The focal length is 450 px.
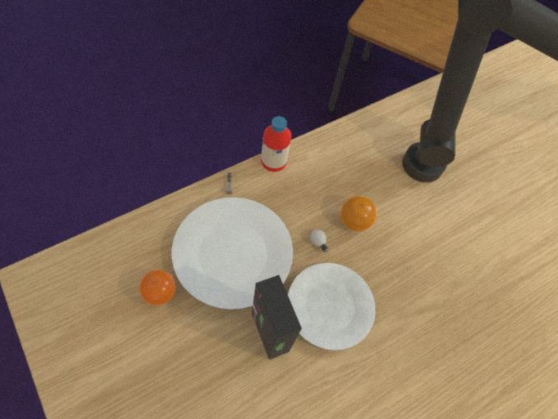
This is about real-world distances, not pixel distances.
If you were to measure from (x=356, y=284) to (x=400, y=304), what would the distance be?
0.311 feet

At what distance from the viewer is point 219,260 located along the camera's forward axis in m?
0.892

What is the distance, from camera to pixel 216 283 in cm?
86.9

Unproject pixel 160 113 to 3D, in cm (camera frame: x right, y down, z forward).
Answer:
(-52.6, -42.2, 199.6)

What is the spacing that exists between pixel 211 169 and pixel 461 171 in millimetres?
1084

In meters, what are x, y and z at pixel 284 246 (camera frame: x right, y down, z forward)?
(0.010, 0.074, 0.904)

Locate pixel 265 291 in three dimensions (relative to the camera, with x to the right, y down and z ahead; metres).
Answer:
(-0.021, 0.126, 0.693)

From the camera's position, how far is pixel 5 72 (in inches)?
79.99

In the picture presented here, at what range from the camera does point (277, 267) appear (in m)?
0.886

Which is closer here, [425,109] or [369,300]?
[369,300]

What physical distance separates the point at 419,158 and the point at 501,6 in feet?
1.199

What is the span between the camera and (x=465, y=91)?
81.4 cm

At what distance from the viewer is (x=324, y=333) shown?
838 millimetres

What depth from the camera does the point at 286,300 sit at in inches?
27.13

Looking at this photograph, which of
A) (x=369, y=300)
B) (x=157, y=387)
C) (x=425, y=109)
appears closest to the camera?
(x=157, y=387)

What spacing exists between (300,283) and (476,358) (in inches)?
13.79

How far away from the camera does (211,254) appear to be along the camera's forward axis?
897 millimetres

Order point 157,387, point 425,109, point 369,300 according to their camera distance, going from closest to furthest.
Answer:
point 157,387 → point 369,300 → point 425,109

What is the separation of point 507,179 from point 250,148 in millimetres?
1118

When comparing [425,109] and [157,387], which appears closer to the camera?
[157,387]

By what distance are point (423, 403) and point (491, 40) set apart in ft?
7.219

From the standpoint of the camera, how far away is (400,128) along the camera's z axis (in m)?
1.101
